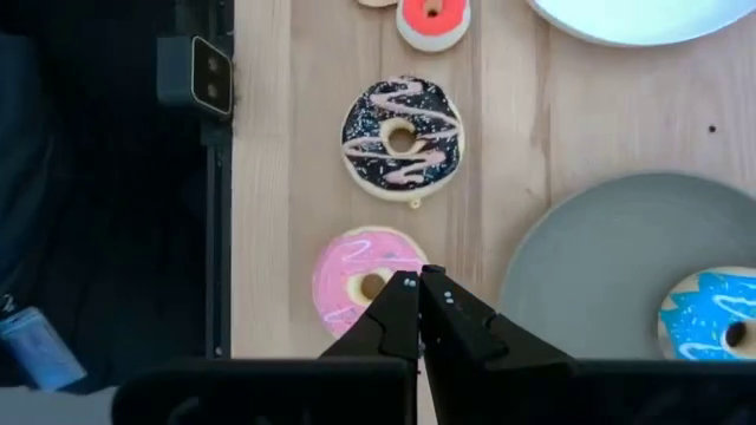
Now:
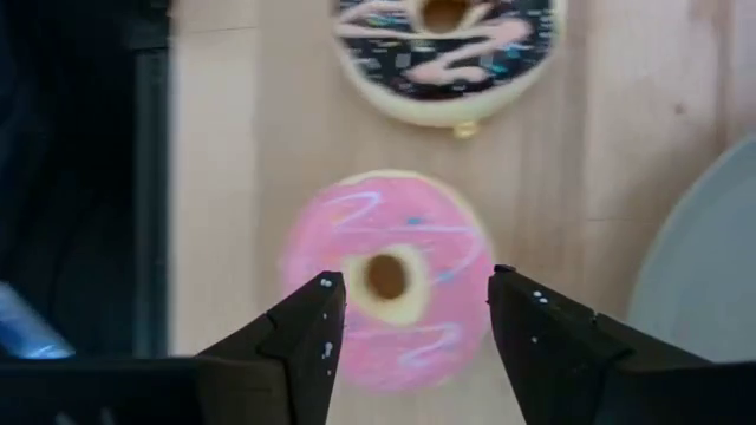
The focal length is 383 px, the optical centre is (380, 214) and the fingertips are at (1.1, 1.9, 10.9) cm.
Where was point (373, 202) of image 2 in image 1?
[366, 246]
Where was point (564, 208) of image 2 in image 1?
[472, 245]
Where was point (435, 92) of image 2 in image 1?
[399, 187]
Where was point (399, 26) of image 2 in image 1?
[378, 151]
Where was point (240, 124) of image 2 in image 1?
[279, 195]
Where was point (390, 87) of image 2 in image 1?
[374, 183]
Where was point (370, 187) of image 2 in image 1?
[364, 237]
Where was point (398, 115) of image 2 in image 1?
[378, 195]
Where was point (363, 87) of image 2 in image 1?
[359, 181]
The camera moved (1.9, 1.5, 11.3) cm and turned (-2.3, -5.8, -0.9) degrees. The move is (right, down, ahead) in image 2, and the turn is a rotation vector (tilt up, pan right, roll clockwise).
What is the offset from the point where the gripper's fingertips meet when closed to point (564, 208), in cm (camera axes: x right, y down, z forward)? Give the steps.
In image 1: (472, 245)
Lens distortion: small
Corrected for the turn = (472, 245) rotated by (2.3, 5.8, 0.9) degrees = (513, 232)
Parallax in x = 513 - 564 = -51 px
Pixels from centre = 513 - 380 = 133 px
Depth = (focal length * move right - pixels from centre * move ahead) / parallax = (383 * 1.9 - 133 * 11.3) / (-51) = (727.7 - 1502.9) / (-51) = -775.2 / (-51) = 15.2 cm
Right of the camera = (x - centre x) * depth / focal length = (564 - 380) * 15.2 / 383 = 7.3 cm
Down from the camera = (y - centre y) * depth / focal length = (208 - 214) * 15.2 / 383 = -0.2 cm
Offset = (right, down, depth) - fingertips = (7.3, -0.2, 15.2) - (1.1, 1.9, 10.9) = (6.2, -2.1, 4.3) cm
If I closed now, would that point be between the fingertips? no
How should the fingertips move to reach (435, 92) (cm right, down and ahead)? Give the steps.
In image 1: (399, 187)
Lens distortion: small
Corrected for the turn = (399, 187) rotated by (2.3, 5.8, 0.9) degrees = (439, 172)
Parallax in y = 172 - 92 = 80 px
Pixels from centre = 172 - 214 = -42 px
Depth = (focal length * move down - pixels from centre * move ahead) / parallax = (383 * 1.5 - (-42) * 11.3) / 80 = (574.5 - (-474.6)) / 80 = 1049.1 / 80 = 13.1 cm
Right of the camera = (x - centre x) * depth / focal length = (435 - 380) * 13.1 / 383 = 1.9 cm
Down from the camera = (y - centre y) * depth / focal length = (92 - 214) * 13.1 / 383 = -4.2 cm
Offset = (right, down, depth) - fingertips = (1.9, -4.2, 13.1) - (1.1, 1.9, 10.9) = (0.8, -6.1, 2.2) cm
If I closed now, would that point be between the fingertips? no
